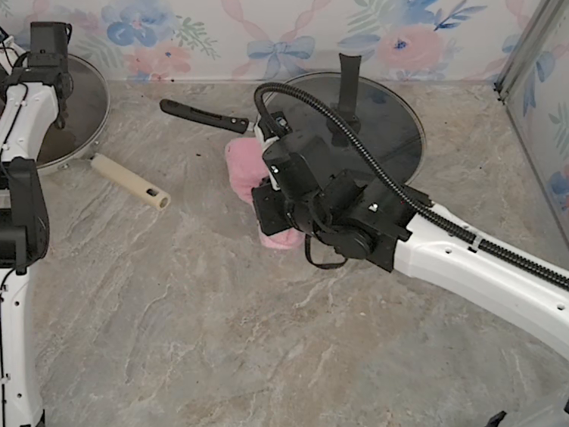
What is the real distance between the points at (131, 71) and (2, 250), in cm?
65.8
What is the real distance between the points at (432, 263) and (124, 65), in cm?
86.6
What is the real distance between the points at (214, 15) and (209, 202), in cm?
37.9
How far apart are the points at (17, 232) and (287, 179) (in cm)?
31.7
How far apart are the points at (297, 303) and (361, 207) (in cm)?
41.6
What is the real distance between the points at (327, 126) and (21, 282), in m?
0.604
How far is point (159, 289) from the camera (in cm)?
93.9
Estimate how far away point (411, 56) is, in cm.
122.3
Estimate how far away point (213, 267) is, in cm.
96.7
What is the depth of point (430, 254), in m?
0.514
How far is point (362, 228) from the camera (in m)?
0.547
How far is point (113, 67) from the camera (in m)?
1.241
